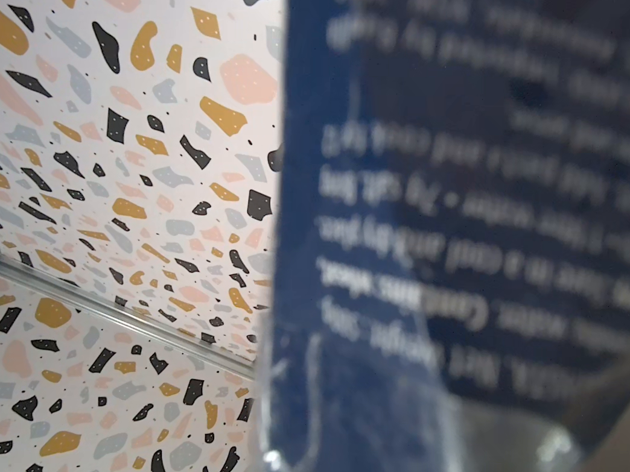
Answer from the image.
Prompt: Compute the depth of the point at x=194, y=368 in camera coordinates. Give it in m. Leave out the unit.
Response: 0.994

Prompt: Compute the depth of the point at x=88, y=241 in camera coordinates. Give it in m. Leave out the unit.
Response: 0.825

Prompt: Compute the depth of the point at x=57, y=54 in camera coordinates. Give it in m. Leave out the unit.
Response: 0.536

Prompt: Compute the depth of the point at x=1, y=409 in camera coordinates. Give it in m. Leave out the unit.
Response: 0.879

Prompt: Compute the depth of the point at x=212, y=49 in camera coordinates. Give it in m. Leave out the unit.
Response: 0.451

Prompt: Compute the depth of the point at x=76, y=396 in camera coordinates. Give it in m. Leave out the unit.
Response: 0.914

